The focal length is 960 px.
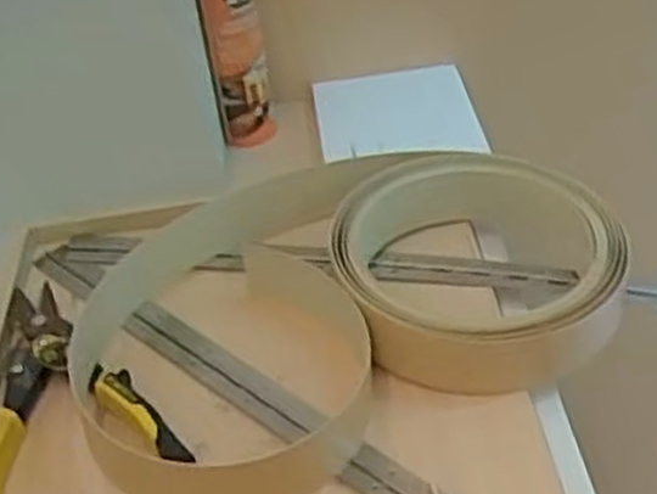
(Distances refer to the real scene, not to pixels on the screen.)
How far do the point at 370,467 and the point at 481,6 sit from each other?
1.584ft

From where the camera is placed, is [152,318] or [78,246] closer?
[152,318]

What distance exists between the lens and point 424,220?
0.775m

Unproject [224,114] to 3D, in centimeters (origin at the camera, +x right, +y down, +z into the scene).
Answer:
(-9.3, -11.9, 87.4)

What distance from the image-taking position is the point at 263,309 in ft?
2.411

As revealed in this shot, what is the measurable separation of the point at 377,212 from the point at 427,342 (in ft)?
0.485

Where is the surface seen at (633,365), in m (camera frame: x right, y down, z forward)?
(0.451, 0.175, 1.397)

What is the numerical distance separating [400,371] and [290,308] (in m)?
0.116

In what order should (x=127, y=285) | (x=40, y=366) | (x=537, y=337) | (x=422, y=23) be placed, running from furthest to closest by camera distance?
1. (x=422, y=23)
2. (x=127, y=285)
3. (x=40, y=366)
4. (x=537, y=337)

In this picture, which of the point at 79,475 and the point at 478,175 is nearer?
the point at 79,475

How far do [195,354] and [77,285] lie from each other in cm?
13.9

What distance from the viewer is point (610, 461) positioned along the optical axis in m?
1.470

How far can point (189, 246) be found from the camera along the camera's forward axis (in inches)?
30.98

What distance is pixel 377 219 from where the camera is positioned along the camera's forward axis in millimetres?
744

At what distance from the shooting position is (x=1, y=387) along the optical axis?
2.195 feet

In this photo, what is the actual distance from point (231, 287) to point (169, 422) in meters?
0.153

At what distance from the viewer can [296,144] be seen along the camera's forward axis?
892 mm

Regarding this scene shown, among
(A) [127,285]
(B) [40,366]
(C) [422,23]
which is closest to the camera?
(B) [40,366]

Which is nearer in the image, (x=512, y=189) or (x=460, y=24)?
(x=512, y=189)

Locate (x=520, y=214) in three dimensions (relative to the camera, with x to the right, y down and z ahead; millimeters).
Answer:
(151, -26, 753)

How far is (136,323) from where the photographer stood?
733mm

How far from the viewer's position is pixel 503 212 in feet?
2.475

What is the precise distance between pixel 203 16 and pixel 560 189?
0.329 metres
